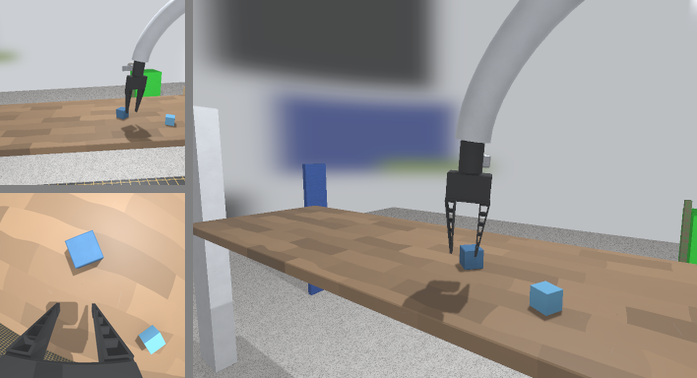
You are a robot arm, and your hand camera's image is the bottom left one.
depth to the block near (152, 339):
8.1 in
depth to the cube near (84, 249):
7.0 in
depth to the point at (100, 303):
9.2 in
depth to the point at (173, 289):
9.1 in
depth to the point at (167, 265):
8.8 in
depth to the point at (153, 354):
9.9 in
